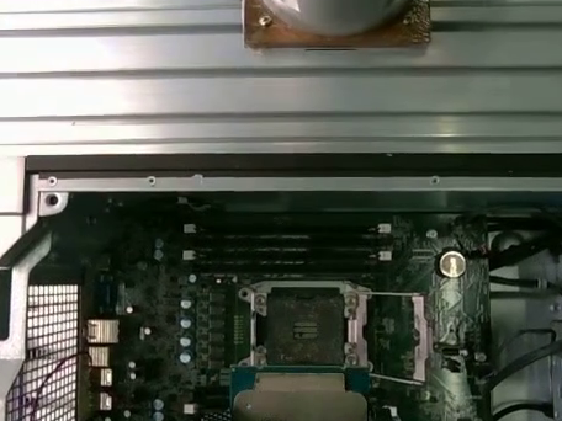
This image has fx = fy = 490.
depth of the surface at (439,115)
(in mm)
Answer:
421
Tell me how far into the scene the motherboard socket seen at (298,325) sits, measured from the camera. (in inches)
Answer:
14.7
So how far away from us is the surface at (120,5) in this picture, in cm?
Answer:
43.8
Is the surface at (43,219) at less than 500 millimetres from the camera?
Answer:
Yes.
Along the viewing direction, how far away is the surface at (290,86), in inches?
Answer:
16.8
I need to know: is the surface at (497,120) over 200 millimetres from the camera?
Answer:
Yes.
